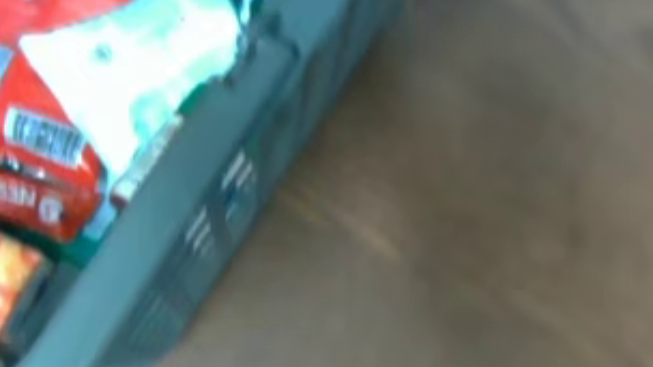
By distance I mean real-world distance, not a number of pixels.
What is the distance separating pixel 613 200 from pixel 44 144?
0.370 metres

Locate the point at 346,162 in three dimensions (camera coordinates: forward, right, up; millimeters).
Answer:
(487, 15, 14)

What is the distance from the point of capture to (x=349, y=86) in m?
0.507

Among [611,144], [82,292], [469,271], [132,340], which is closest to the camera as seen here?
[82,292]

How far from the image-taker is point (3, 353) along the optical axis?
0.398 metres

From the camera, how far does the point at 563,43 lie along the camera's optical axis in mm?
524

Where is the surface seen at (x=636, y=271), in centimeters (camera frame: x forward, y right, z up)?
(46.6, 21.8, -6.1)

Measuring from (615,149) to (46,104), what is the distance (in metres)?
0.375

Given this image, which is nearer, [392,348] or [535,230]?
[392,348]

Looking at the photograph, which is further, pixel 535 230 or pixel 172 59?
pixel 535 230

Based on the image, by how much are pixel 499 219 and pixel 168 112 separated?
0.226 meters

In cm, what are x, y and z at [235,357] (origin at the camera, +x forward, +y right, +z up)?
(44.1, -5.7, -11.0)

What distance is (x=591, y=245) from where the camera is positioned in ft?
1.547

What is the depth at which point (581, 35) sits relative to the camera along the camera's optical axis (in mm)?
527

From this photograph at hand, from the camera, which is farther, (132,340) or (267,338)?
(267,338)

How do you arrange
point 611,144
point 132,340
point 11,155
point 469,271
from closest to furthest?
1. point 132,340
2. point 11,155
3. point 469,271
4. point 611,144

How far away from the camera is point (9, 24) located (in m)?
0.433

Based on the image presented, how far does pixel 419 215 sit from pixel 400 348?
0.092 meters

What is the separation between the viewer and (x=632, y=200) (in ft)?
1.586

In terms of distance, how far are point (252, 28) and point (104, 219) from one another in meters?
0.235

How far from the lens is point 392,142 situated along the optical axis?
493 millimetres

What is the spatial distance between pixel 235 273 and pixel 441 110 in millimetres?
185

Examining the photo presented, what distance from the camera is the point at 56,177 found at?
420mm
